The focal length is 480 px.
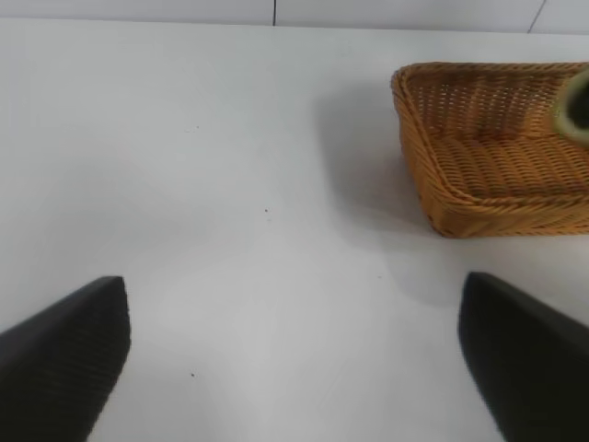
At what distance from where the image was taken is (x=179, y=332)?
0.39 meters

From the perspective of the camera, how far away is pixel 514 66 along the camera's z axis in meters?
0.50

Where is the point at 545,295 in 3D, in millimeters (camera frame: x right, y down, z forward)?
(227, 78, 439)

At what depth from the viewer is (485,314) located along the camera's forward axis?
4.33 inches

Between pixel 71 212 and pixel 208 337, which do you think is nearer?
pixel 208 337

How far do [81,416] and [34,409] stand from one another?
20 millimetres

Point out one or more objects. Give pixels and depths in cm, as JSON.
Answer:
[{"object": "basket", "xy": [479, 176], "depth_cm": 50.0}]

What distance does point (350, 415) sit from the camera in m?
0.36

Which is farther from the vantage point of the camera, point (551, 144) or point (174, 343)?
point (551, 144)

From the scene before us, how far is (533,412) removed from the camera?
92 mm

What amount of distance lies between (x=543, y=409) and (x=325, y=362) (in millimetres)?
310

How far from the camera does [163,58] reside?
1.989ft

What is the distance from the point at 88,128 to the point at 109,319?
0.46m

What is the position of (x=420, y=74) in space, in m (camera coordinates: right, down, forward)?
(0.124, -0.140, 0.487)

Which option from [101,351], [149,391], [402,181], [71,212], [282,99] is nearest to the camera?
[101,351]

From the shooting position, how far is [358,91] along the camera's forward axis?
594 mm

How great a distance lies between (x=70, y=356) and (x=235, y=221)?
365mm

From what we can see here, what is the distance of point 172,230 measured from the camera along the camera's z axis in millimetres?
448
